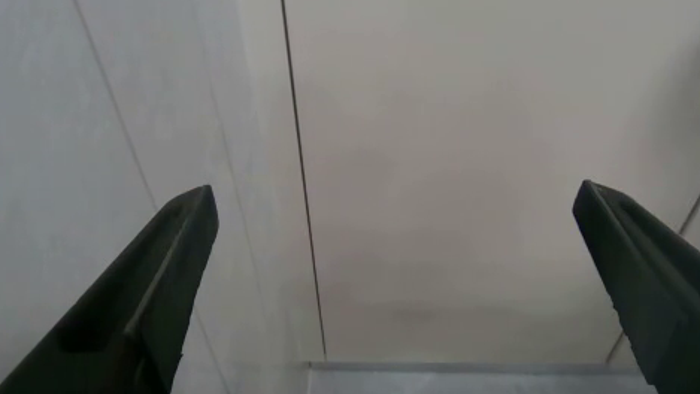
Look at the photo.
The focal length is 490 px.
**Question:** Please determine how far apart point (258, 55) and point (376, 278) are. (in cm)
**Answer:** 30.6 centimetres

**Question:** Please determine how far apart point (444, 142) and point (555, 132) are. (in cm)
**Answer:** 10.6 centimetres

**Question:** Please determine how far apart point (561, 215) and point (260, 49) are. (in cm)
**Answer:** 35.6 centimetres

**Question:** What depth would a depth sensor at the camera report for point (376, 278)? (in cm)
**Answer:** 60.7 centimetres

